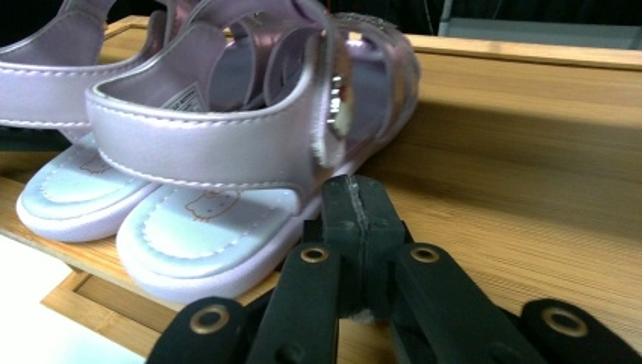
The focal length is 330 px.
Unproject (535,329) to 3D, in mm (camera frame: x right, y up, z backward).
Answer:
(35, -24, -53)

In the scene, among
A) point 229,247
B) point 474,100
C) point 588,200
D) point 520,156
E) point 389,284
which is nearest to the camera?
point 389,284

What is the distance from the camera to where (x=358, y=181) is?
0.305 feet

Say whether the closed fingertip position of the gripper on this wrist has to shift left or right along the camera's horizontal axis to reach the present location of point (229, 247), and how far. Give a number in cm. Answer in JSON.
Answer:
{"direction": "left", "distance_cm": 3.6}

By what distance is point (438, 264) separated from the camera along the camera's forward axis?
0.214ft

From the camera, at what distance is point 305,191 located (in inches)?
3.44

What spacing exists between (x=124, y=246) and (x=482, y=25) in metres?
1.766

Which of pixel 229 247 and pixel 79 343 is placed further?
pixel 79 343

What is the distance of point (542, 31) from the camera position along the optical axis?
1407 millimetres

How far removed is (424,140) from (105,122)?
0.416 ft

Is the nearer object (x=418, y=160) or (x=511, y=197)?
(x=511, y=197)

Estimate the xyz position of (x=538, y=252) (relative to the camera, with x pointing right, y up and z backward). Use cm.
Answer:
(7.1, -2.3, -10.7)

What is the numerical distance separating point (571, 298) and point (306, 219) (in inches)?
3.16

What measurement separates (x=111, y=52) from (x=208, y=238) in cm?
24.4

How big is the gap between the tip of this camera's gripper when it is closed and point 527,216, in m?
0.066

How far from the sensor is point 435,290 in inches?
2.32

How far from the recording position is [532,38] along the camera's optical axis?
141.6 cm

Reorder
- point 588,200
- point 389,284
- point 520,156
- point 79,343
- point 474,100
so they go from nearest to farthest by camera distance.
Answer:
point 389,284
point 588,200
point 520,156
point 474,100
point 79,343

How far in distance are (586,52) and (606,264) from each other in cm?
16.3

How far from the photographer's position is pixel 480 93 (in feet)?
0.594

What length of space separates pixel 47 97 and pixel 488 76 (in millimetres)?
211

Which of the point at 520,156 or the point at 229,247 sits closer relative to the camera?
the point at 229,247

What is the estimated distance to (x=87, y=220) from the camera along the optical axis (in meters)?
0.113

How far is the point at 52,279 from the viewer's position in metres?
0.331

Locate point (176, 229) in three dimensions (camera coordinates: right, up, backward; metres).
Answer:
(-0.046, -0.015, -0.106)

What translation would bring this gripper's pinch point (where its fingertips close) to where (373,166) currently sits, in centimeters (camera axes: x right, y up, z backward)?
(1.5, 1.6, -3.2)

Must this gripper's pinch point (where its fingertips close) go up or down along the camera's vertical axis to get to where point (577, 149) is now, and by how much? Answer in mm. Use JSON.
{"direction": "up", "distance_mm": 23}
